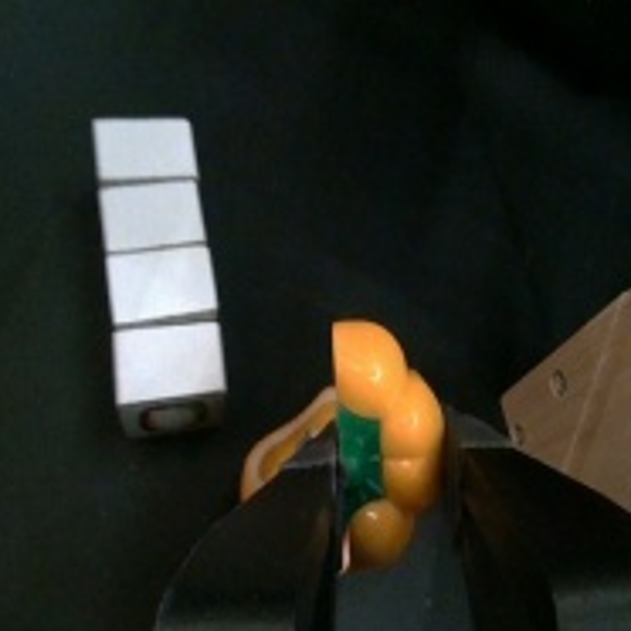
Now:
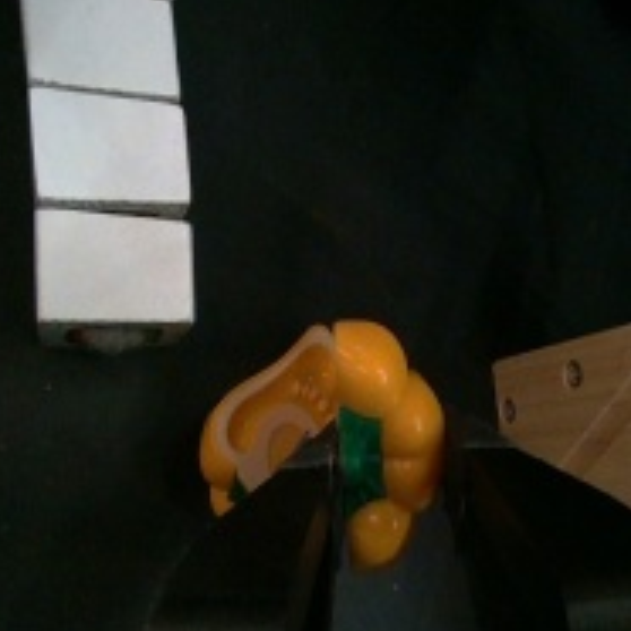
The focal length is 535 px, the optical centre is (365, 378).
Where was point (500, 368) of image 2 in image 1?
[506, 399]
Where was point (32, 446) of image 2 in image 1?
[123, 510]
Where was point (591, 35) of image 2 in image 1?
[566, 112]
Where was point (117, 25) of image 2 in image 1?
[160, 205]
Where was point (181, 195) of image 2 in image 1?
[210, 303]
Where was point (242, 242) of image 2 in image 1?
[269, 340]
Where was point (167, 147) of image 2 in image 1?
[198, 274]
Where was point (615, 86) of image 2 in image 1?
[597, 146]
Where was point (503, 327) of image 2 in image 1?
[508, 368]
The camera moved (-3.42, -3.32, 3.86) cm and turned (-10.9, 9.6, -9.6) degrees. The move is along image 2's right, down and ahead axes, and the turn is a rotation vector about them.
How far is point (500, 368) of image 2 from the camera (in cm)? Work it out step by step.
Same point in image 1: (506, 399)
Lens distortion: small
With the camera's turn undone = (506, 399) rotated by (10.9, -9.6, 9.6) degrees = (417, 313)
Parallax in x = 417 - 500 = -83 px
Pixels from centre = 417 - 365 = 52 px
Depth = (focal length · move right - pixels from centre · move ahead) / parallax = (535 · (-3.42) - 52 · 3.86) / (-83) = (-1829.7 - 200.72) / (-83) = -2030.42 / (-83) = 24.5 cm
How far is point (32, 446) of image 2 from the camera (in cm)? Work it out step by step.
Same point in image 1: (123, 510)
Lens distortion: small, but non-square pixels can throw off triangulation
Estimated depth ≈ 15.3 cm
